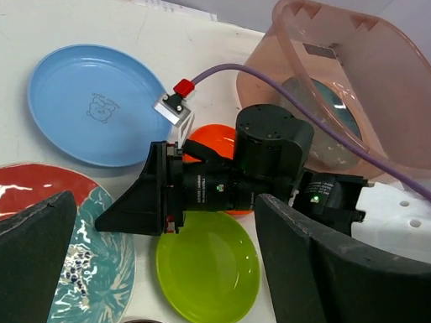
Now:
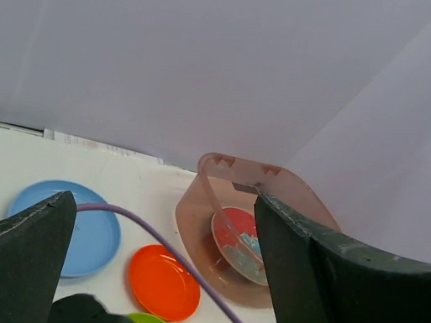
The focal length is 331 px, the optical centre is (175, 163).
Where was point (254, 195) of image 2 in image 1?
[330, 62]
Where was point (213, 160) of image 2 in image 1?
[291, 9]
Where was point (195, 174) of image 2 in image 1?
[259, 32]
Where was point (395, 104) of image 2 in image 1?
out of view
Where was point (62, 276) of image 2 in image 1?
[104, 165]
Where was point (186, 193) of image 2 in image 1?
[250, 57]
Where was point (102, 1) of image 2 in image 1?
out of view
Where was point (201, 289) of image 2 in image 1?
hidden
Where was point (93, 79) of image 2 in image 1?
out of view
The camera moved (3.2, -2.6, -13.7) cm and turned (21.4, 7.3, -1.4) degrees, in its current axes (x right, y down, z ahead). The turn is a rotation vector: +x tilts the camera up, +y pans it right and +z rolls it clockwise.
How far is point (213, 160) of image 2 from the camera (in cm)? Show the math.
Same point in image 1: (291, 9)
Lens distortion: small
With the camera's turn undone = (291, 9) rotated by (-21.4, -7.3, 1.4) degrees = (239, 147)
Shift in x = 239 − 213 = 26 px
Pixels from centre = 239 − 175 = 64 px
Depth = (focal length × move right − pixels from centre × move ahead) / shift = (331 × 3.2 − 64 × (-13.7)) / 26 = (1059.2 − (-876.8)) / 26 = 1936 / 26 = 74.5 cm
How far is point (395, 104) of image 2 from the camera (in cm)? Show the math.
Same point in image 1: out of view, so can't triangulate
Depth ≈ 83.8 cm
